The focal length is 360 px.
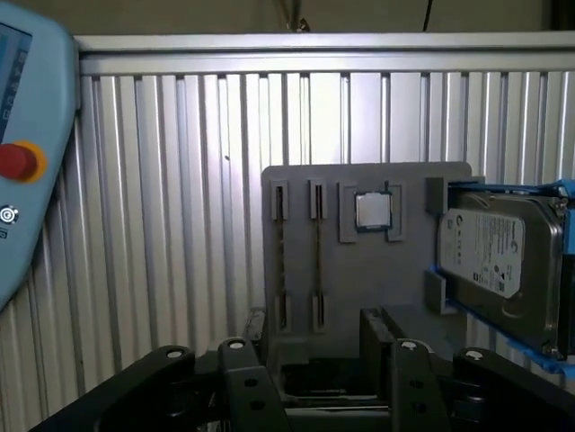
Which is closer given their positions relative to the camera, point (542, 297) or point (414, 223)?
point (542, 297)

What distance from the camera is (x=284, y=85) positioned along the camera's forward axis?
13.45 inches

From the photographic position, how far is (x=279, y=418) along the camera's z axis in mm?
74

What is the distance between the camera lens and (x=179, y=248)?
0.35 meters

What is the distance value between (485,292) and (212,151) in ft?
0.88

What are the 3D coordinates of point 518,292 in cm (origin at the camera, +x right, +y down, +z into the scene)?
(15.6, 4.9, 23.8)

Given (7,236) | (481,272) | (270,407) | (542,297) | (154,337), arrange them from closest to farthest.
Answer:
(270,407) → (542,297) → (481,272) → (7,236) → (154,337)

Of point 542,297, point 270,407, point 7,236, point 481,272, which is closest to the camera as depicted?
point 270,407

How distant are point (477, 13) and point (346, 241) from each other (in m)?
0.28

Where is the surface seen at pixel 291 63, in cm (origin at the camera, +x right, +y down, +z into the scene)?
(0.3, -15.0, 33.8)

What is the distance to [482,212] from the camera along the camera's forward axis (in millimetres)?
274

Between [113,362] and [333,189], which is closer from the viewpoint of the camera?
[333,189]

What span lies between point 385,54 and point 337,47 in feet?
0.16

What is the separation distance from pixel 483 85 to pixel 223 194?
0.28 meters

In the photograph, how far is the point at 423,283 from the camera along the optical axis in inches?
14.11

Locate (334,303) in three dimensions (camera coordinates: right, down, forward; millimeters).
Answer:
(47, 84, 358)

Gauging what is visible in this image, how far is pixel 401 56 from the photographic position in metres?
0.34

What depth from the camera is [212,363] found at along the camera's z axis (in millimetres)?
109

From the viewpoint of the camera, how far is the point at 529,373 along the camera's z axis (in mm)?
94

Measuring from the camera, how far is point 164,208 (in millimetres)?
351

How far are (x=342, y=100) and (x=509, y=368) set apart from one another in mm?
293

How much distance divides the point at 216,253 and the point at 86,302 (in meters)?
0.14

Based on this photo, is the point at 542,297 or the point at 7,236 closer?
the point at 542,297
